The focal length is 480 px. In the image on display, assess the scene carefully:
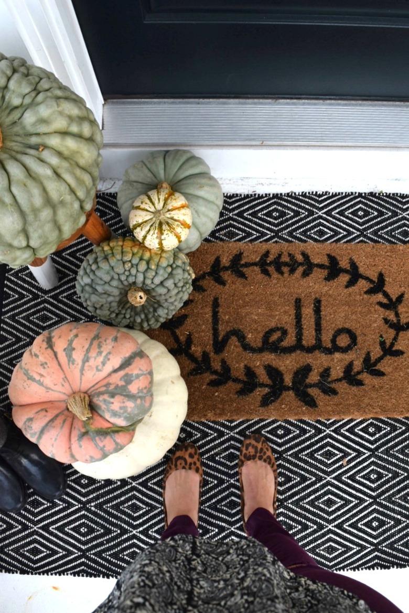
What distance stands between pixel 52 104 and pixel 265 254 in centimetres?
90

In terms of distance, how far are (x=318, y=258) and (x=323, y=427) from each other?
1.79 ft

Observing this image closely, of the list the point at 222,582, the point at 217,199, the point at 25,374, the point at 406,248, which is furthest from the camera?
the point at 406,248

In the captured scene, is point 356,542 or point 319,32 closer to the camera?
point 319,32

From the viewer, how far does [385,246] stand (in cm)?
160

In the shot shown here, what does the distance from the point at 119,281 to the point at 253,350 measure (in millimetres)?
522

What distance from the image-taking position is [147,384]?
113 centimetres

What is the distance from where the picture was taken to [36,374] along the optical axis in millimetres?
1132

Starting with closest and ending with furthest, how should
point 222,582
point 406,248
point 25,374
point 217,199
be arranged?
point 222,582, point 25,374, point 217,199, point 406,248

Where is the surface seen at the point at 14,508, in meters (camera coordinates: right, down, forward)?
(-0.56, 0.60, 1.42)

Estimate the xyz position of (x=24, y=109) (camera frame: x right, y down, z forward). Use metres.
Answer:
(-0.32, -0.35, 0.85)

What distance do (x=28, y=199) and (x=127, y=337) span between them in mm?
449

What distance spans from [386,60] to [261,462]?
3.88 feet

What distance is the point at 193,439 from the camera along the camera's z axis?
1.51 m

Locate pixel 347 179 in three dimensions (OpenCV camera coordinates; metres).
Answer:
(0.47, -0.42, 1.59)

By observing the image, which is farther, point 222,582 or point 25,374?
point 25,374

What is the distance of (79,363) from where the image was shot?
1.12 meters

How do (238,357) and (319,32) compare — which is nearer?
(319,32)

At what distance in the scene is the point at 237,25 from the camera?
3.89ft

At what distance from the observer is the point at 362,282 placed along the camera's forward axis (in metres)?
1.57

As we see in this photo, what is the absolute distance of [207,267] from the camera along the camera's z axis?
1579 millimetres

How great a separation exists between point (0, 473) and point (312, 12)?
57.6 inches

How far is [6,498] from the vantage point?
139 cm
